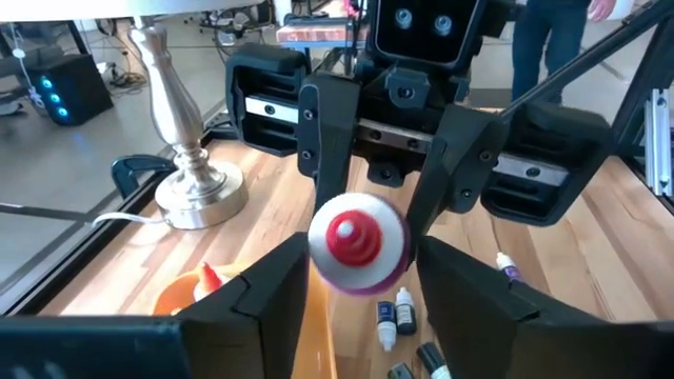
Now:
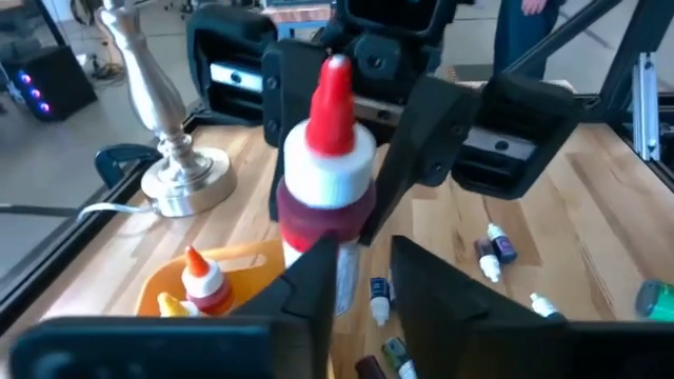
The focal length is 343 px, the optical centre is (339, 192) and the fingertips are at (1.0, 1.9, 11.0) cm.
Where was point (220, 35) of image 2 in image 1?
[257, 71]
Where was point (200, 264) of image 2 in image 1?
[213, 280]
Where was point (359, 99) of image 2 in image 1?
[390, 128]
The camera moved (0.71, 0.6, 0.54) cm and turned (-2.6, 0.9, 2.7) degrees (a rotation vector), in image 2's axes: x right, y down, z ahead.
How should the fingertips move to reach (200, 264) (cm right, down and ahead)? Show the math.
Match in image 1: (213, 280)
Lens distortion: small
With the camera's turn undone = (213, 280) rotated by (2.6, -0.9, -2.7) degrees = (212, 270)
Disparity in x = 212 − 200 = 12 px
Pixels from centre = 212 − 339 = -127 px
Depth = (focal length × move right − pixels from centre × move ahead) / disparity = (343 × 0.71 − (-127) × 0.54) / 12 = (243.53 − (-68.58)) / 12 = 312.11 / 12 = 26.0 cm
Right of the camera = (x − centre x) × depth / focal length = (200 − 339) × 26.0 / 343 = -10.5 cm
Down from the camera = (y − centre y) × depth / focal length = (264 − 192) × 26.0 / 343 = 5.5 cm
From the fingertips = (right, down, depth) − fingertips = (-10.5, 5.5, 26.0) − (1.0, 1.9, 11.0) = (-11.5, 3.6, 15.0) cm
Is that point where the fingertips would close? no
